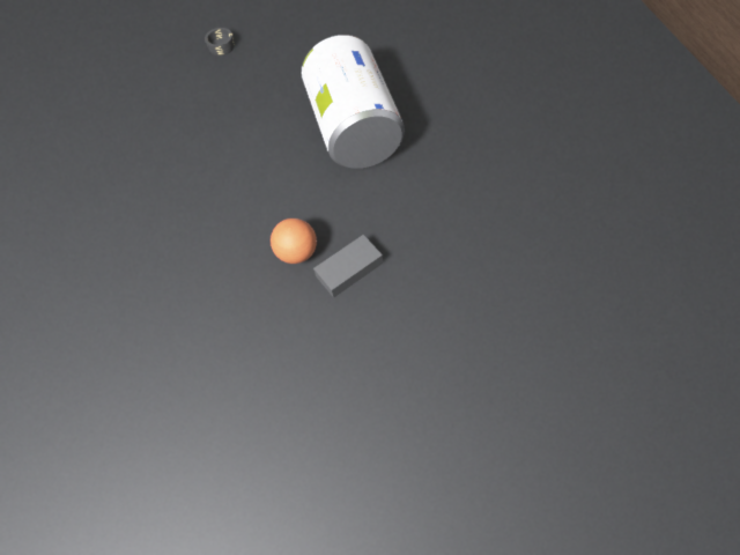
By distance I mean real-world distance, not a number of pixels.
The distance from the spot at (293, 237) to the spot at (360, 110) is 4.9 inches.
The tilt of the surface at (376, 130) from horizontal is 90 deg.
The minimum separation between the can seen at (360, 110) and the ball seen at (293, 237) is 2.8 inches.
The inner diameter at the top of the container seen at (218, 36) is 1.0 inches.
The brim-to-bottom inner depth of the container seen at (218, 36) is 0.4 inches.
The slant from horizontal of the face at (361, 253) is 0 deg.
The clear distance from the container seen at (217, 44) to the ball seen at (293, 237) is 10.3 inches.
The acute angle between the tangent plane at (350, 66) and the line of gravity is 82 deg.
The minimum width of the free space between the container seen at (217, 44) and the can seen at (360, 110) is 5.0 inches.
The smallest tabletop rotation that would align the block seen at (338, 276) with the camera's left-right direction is 37 deg.
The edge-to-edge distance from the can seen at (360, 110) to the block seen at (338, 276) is 3.1 inches.
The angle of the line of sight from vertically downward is 28 deg.
